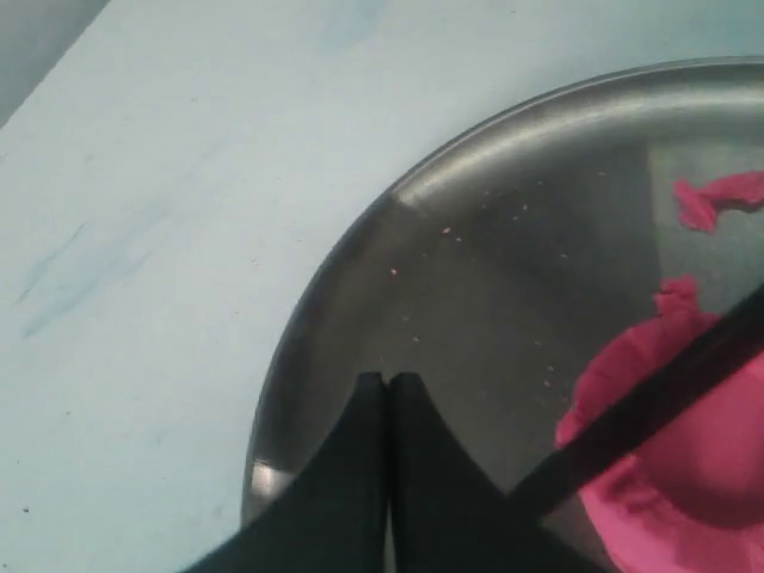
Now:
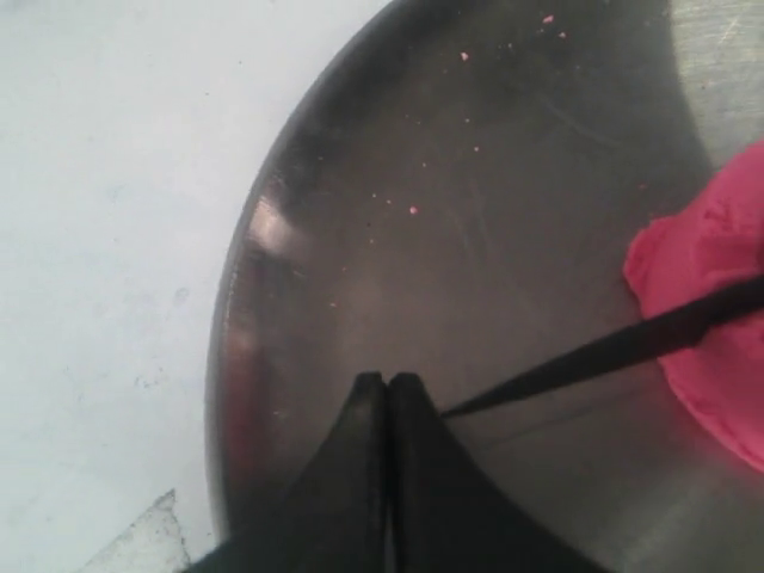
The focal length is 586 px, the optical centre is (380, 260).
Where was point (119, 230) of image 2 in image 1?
[166, 464]
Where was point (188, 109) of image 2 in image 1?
[202, 353]
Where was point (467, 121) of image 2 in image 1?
[402, 315]
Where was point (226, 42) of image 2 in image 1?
[222, 294]
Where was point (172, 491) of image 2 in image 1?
out of view
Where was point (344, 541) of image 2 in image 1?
on the gripper
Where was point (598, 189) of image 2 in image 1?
[504, 346]
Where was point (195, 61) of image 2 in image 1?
[202, 314]
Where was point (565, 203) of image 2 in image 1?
[483, 363]
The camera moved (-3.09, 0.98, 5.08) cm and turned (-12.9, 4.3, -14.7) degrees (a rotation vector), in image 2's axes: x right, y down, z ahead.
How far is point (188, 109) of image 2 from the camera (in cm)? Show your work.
Match in image 1: (202, 353)
Lens distortion: small
Without the rotation = (202, 353) rotated by (12.9, -4.3, 14.7) degrees = (152, 167)
Disparity in y = 167 - 109 = 58 px
Pixels from centre = 167 - 260 = -93 px
Depth = (focal length * move down - pixels from centre * move ahead) / disparity = (586 * 0.98 - (-93) * 5.08) / 58 = (574.28 - (-472.44)) / 58 = 1046.72 / 58 = 18.0 cm
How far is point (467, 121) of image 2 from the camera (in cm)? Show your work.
Match in image 1: (402, 315)
Lens distortion: small
Without the rotation = (402, 315) rotated by (12.9, -4.3, 14.7) degrees = (361, 182)
Disparity in x = 361 - 467 = -106 px
Pixels from centre = 361 - 380 = -19 px
Depth = (focal length * move right - pixels from centre * move ahead) / disparity = (586 * (-3.09) - (-19) * 5.08) / (-106) = (-1810.74 - (-96.52)) / (-106) = -1714.22 / (-106) = 16.2 cm
